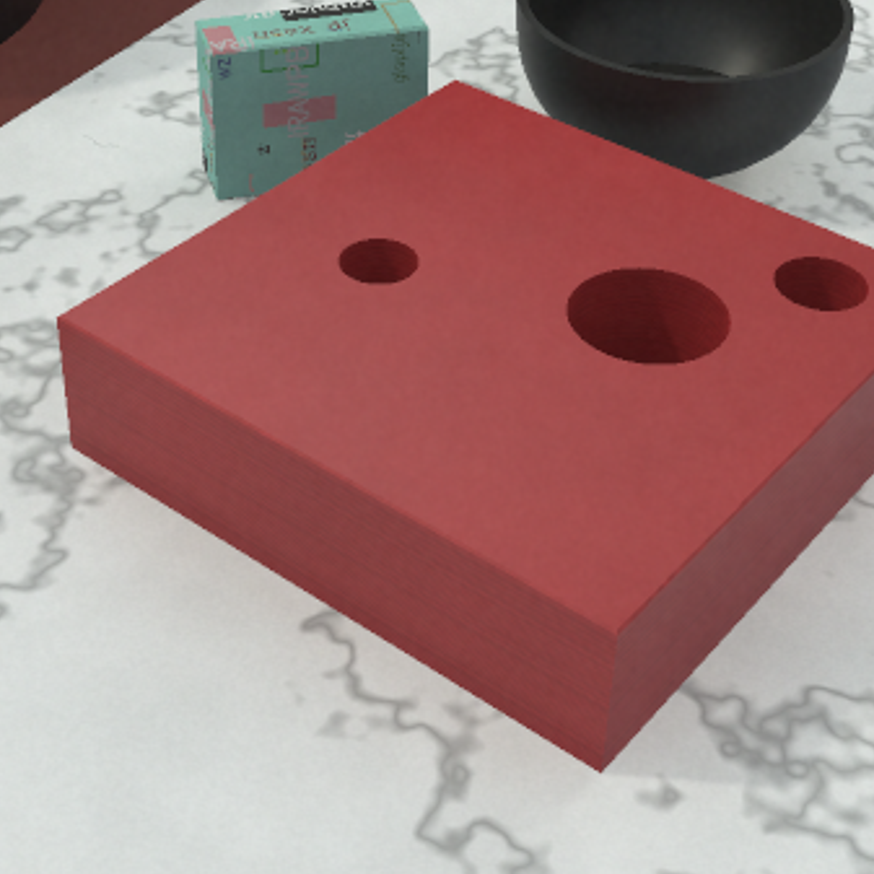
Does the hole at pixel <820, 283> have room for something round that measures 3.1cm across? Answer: nope
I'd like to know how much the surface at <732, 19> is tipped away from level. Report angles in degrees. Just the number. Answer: 67
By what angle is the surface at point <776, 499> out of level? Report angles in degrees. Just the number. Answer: 90
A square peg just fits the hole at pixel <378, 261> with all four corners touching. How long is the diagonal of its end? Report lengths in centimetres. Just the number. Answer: 1.6
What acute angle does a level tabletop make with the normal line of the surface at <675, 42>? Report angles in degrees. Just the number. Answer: 37
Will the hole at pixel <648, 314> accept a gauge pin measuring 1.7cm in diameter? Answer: yep
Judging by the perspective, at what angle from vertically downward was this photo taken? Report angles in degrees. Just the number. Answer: 50
